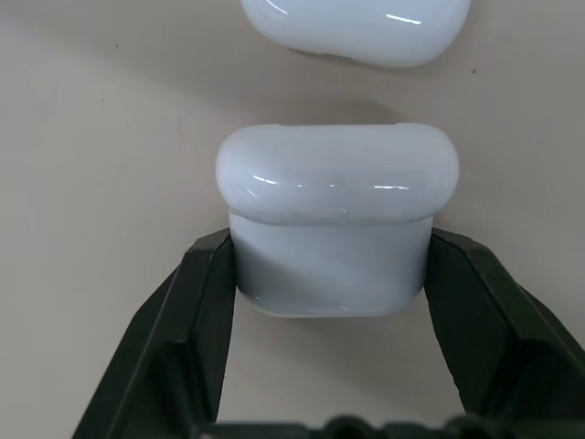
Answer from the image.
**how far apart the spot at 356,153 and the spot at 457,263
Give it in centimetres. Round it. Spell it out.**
Three centimetres

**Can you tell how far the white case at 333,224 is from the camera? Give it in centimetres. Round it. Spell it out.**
Eight centimetres

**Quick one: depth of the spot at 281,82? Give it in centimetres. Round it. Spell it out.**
Nine centimetres

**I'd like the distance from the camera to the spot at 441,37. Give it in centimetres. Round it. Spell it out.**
Eight centimetres

